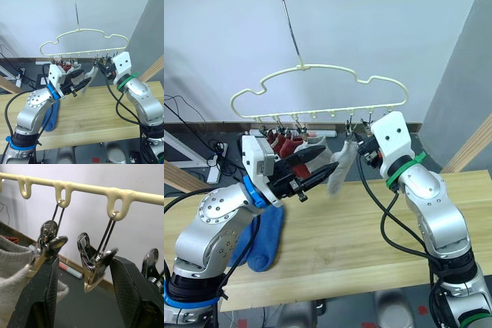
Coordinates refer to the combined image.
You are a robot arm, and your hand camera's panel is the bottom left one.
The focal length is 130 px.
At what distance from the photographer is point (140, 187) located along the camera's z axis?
2.340 feet

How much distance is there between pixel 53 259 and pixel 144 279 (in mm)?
58

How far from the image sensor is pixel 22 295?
6.3 centimetres

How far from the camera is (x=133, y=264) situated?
0.08 m

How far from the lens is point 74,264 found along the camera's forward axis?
1010 millimetres

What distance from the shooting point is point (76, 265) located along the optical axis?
39.86 inches

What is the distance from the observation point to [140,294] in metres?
0.06

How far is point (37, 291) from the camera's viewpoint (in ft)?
0.20

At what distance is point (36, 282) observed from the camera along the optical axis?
68 millimetres

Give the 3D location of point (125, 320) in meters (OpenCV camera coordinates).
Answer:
(0.024, 0.042, 0.076)

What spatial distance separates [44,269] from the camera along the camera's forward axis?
0.251 ft

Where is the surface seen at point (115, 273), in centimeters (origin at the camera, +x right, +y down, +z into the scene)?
(2.2, 1.8, 9.1)

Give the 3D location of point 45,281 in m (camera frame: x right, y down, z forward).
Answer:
(-0.019, 0.018, 0.068)

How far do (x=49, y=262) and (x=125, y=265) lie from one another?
4.7 cm
